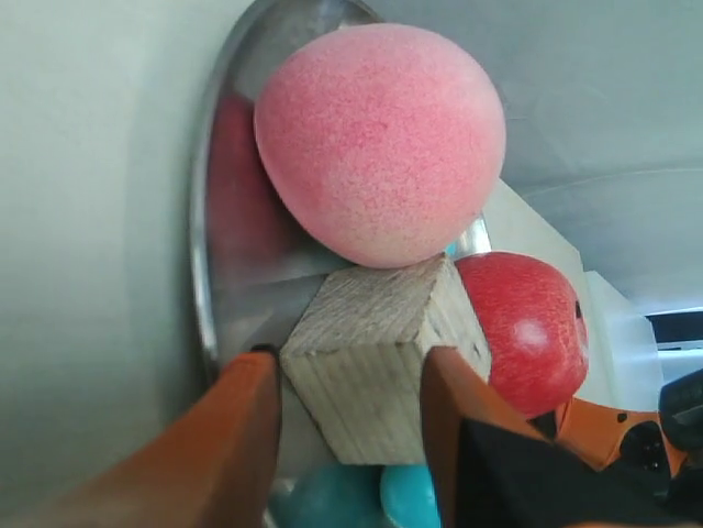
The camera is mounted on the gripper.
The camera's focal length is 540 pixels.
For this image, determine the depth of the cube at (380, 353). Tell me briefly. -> Estimated at 151mm.
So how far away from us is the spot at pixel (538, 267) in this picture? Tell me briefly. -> The spot at pixel (538, 267) sits about 243mm away.
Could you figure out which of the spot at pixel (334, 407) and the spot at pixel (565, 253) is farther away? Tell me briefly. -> Probably the spot at pixel (565, 253).
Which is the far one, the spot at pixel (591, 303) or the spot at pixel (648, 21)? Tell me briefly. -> The spot at pixel (591, 303) is the farther one.
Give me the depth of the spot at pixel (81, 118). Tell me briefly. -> About 135mm.
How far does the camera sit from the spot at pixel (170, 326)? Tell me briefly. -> The spot at pixel (170, 326) sits about 143mm away.
